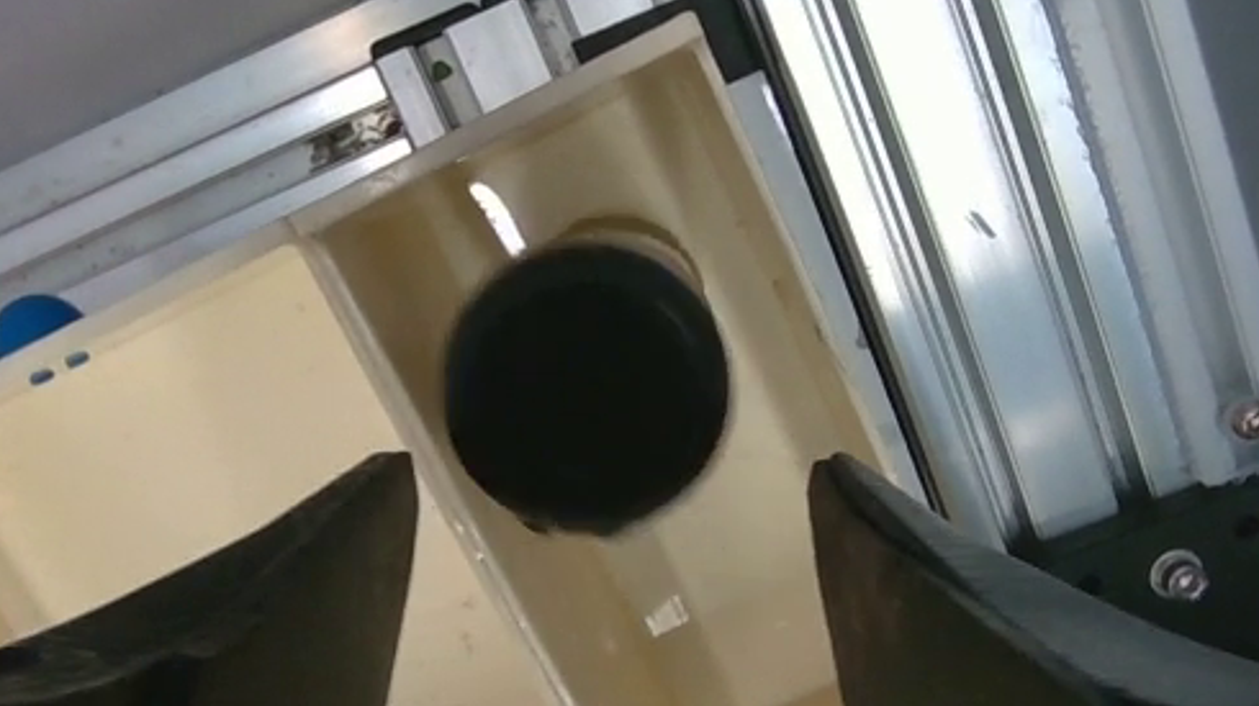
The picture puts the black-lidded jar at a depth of 136 millimeters.
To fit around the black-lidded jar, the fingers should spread 40 millimeters.
